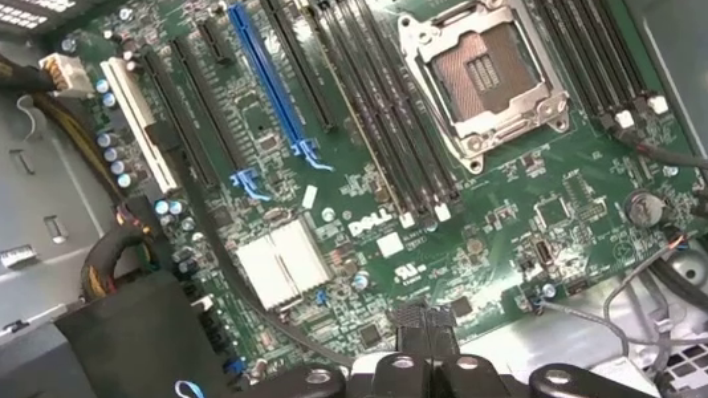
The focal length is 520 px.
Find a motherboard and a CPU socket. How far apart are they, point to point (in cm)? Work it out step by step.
Motherboard: pixel (390, 74), depth ≈ 30.9 cm
CPU socket: pixel (479, 64), depth ≈ 30.8 cm
Gap across the image ≈ 5.3 cm
Depth gap = 30.9 - 30.8 = 0.1 cm
Distance = √(gap across the image² + depth gap²) = √(5.3² + 0.1²) = 5.3 cm
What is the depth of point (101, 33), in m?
0.321
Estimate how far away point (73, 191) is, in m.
0.293
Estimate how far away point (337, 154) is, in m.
0.318
